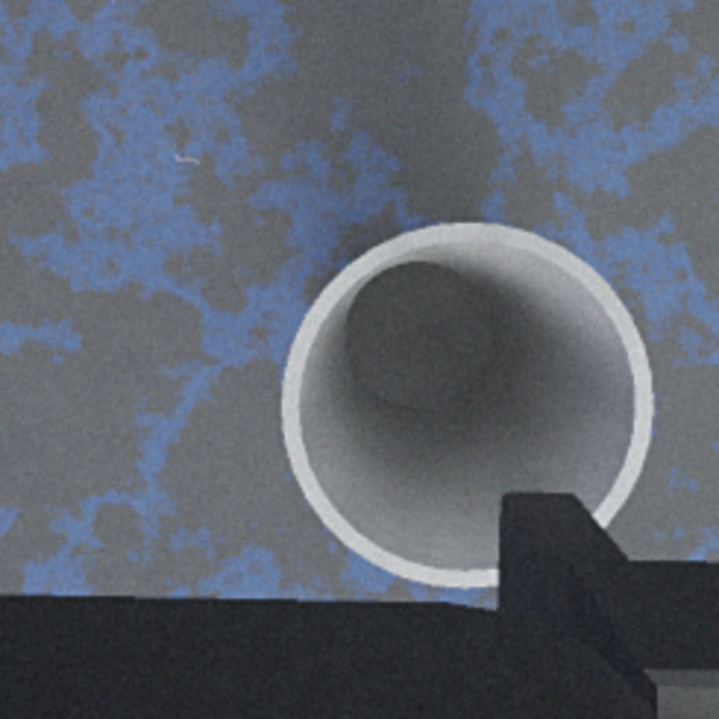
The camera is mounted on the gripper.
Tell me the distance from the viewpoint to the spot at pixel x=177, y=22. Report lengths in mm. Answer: approximately 270mm
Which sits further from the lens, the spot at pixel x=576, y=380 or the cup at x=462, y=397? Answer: the cup at x=462, y=397
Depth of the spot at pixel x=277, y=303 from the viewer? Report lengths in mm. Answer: approximately 283mm
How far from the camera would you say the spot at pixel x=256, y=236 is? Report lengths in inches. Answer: approximately 11.0in
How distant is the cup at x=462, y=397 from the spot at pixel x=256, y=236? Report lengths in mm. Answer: approximately 71mm
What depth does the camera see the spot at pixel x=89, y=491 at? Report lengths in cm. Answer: approximately 28.9cm
